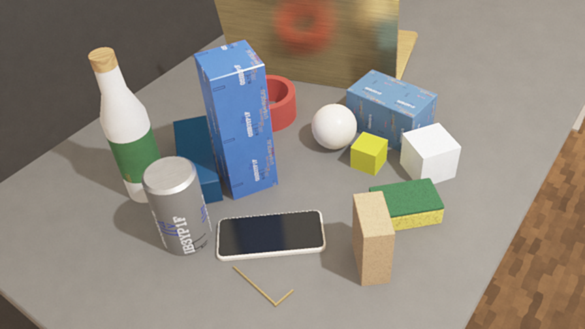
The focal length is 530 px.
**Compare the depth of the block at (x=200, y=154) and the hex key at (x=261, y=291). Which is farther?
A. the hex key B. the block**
B

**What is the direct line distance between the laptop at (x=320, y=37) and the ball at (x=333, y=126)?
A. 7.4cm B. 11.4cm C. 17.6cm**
C

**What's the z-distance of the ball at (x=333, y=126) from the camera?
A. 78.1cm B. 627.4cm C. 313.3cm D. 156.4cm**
A

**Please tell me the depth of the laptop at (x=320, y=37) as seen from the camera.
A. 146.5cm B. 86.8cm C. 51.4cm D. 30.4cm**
B

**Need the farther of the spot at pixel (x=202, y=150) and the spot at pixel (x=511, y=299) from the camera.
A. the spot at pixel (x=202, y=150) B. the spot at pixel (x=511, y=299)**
B

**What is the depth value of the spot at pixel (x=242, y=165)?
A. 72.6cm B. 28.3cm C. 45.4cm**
A

